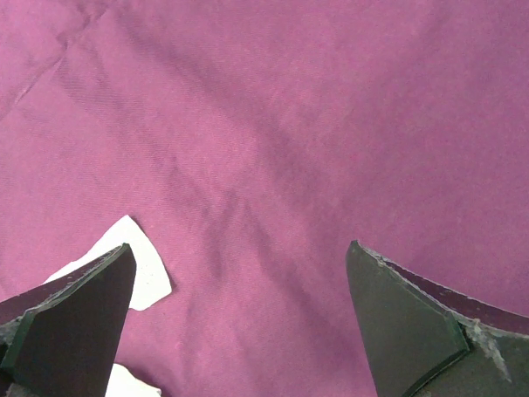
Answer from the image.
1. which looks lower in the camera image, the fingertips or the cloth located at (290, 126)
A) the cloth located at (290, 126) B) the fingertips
B
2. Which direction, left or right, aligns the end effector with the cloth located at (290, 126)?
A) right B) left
A
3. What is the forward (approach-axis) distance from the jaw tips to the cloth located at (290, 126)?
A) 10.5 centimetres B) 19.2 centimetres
A
